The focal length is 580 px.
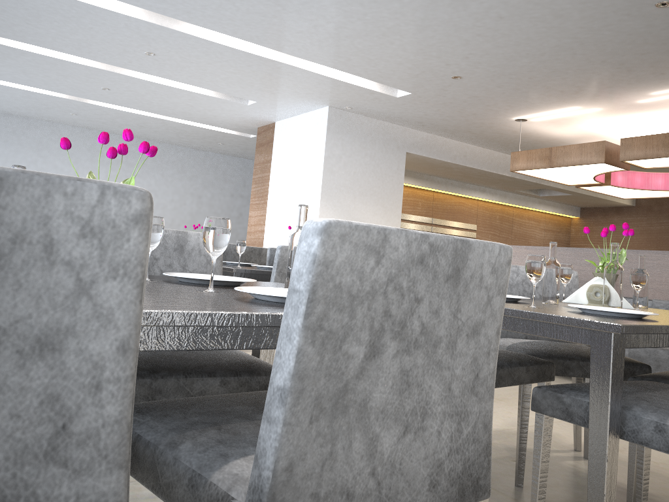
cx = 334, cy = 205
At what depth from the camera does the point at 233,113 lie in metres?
7.56

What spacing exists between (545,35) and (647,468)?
3393 mm

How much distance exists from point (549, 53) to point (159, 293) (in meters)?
4.40

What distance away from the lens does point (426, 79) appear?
5.52 metres

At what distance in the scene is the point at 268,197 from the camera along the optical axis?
774cm

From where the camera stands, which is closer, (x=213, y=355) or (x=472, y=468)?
(x=472, y=468)

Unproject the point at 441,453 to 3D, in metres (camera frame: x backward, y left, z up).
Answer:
(-0.79, -0.15, -0.34)

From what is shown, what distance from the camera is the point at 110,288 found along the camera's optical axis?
0.46m

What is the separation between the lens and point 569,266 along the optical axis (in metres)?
2.08

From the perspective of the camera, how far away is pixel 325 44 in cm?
485

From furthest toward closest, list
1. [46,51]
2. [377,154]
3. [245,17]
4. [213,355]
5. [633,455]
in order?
1. [377,154]
2. [46,51]
3. [245,17]
4. [633,455]
5. [213,355]

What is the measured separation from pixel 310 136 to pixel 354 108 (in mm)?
659

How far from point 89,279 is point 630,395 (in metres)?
1.31

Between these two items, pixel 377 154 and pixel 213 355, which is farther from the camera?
pixel 377 154

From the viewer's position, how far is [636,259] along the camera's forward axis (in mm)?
4643

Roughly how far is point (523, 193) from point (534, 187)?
87 cm

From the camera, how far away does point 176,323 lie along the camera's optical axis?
2.35 feet

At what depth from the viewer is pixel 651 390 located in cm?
142

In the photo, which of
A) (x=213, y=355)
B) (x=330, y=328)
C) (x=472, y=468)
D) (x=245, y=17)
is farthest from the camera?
(x=245, y=17)

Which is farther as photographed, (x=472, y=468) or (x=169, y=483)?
(x=472, y=468)

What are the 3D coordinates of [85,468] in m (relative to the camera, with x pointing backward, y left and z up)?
(-0.46, 0.20, -0.21)

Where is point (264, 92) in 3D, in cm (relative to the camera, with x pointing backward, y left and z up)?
(-645, 78, 126)

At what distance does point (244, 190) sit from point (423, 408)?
34.6ft
